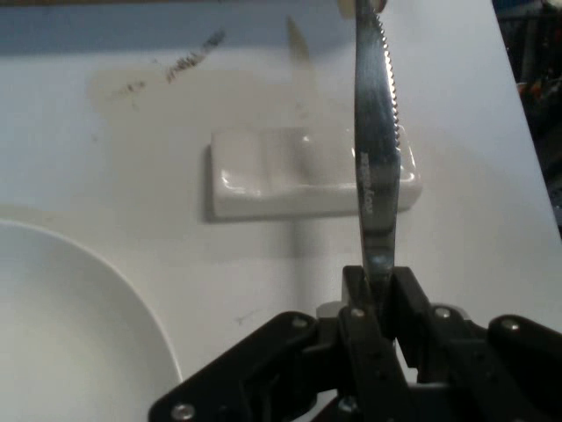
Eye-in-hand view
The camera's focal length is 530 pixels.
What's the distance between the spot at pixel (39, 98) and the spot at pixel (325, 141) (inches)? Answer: 6 in.
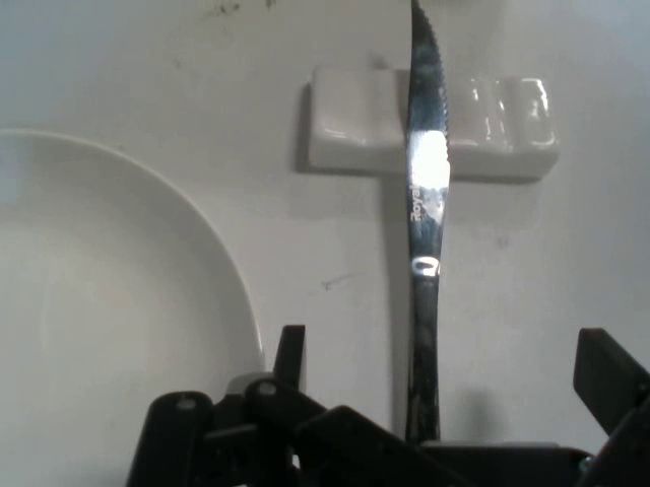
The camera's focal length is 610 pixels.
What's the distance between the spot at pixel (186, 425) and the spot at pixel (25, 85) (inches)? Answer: 8 in.
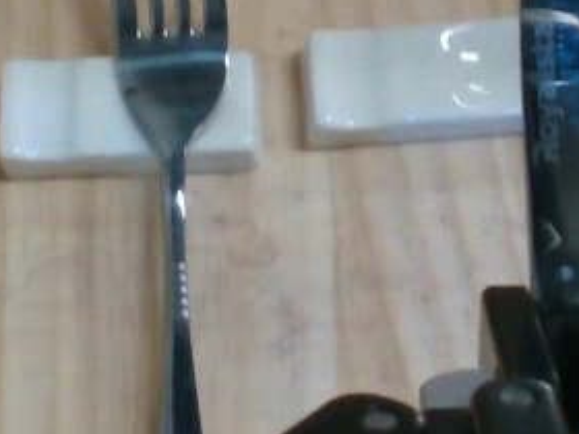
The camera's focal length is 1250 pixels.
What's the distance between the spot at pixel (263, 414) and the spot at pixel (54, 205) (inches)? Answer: 3 in.
